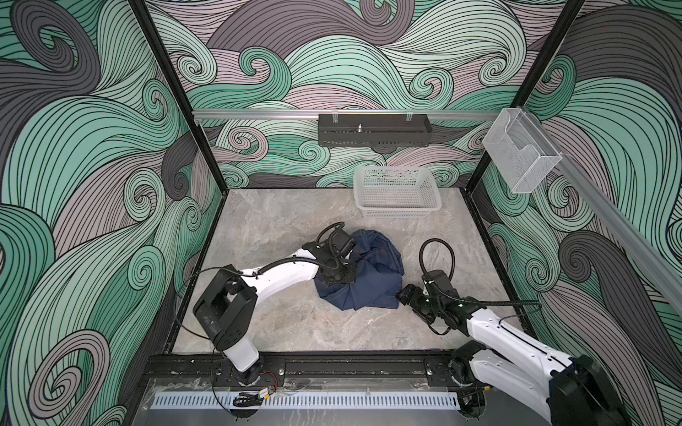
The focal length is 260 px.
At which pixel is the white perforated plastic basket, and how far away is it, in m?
(380, 191), 1.239 m
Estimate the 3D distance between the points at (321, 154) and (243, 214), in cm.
44.2
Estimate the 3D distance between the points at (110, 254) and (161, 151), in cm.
36.2
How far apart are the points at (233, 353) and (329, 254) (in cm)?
29.6
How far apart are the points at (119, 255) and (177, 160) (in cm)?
39.1
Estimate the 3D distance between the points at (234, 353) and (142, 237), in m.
0.472
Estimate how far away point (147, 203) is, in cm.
78.1
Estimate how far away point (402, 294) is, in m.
0.834
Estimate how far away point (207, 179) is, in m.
1.150
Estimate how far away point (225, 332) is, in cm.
44.1
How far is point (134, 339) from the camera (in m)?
0.723
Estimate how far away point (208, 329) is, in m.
0.453
